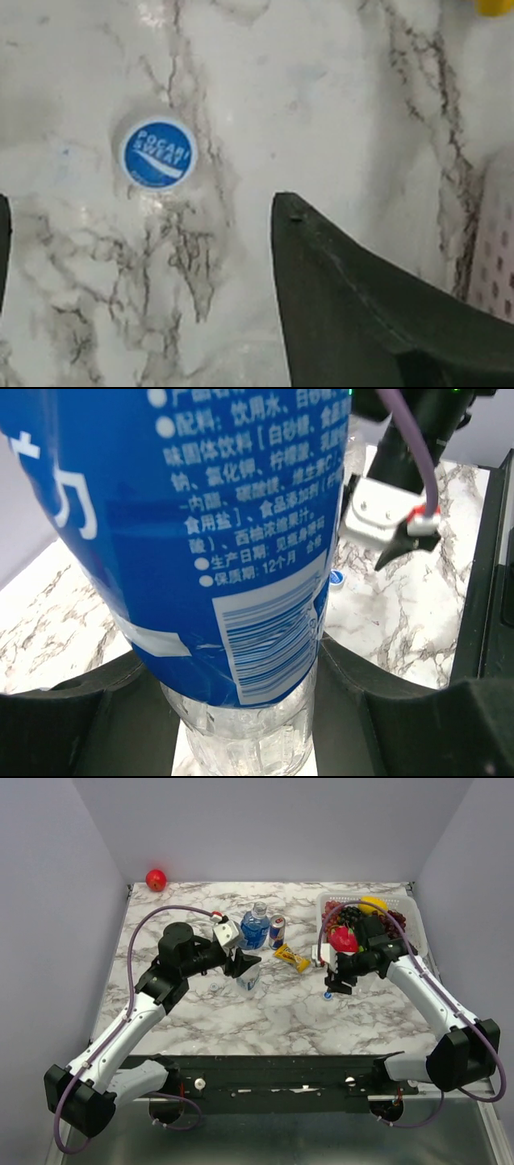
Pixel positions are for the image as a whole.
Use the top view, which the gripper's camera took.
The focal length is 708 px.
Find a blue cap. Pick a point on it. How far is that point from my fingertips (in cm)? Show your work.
Where the fingertips would meet: at (137, 210), depth ≈ 14.9 cm
Blue cap: at (158, 154), depth ≈ 25.4 cm
Forward = object depth - fingertip depth = 25.4 - 14.9 = 10.5 cm
Right of the fingertips ≈ 0.3 cm
Down from the fingertips ≈ -0.7 cm
Distance = √(forward² + right² + down²) = √(10.5² + 0.3² + (-0.7)²) = 10.5 cm
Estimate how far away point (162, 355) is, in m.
0.29
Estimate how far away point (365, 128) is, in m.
0.28
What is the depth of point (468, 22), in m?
0.28
